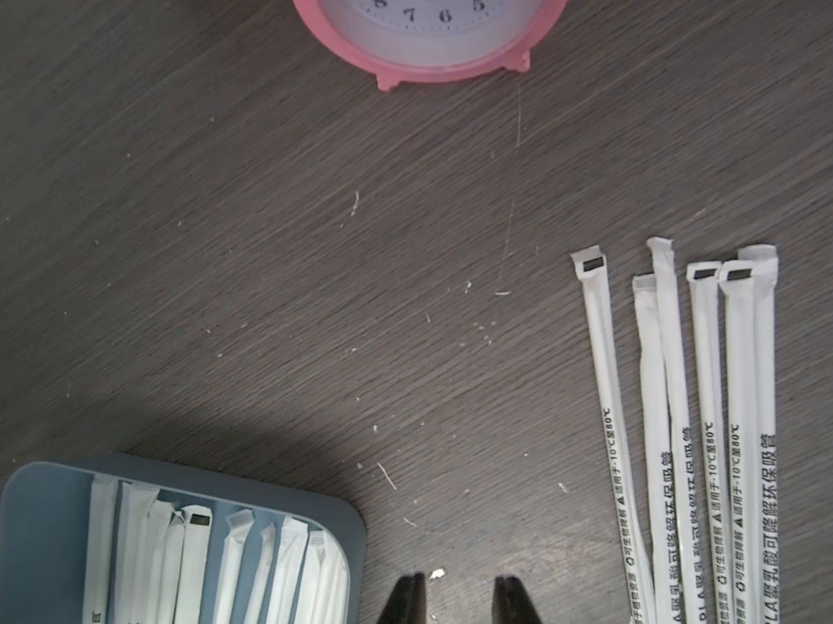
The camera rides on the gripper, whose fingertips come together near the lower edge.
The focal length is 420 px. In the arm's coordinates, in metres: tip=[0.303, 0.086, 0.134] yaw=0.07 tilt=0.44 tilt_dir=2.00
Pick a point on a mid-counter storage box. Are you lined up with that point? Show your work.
Mid-counter storage box: pixel (46, 492)
Spot straight below the gripper: (514, 447)
Error right in the image: about -0.244 m
Error up in the image: about -0.026 m
Image right, in the arm's axes = (cos(yaw), sin(yaw)) = (cos(0.07), sin(0.07)) = (0.998, 0.070)
Image up, in the arm's axes = (-sin(yaw), cos(yaw)) = (-0.070, 0.998)
Move = error right * image right + error up * image up = -0.244 * (0.998, 0.070) + (-0.026) * (-0.070, 0.998) = (-0.242, -0.043) m
New position = tip + move = (0.303, 0.086) + (-0.242, -0.043) = (0.061, 0.043) m
Length of the move = sqrt((-0.242)^2 + (-0.043)^2) = 0.246 m
Lined up (within 0.02 m)? 0.246 >= 0.02, so no
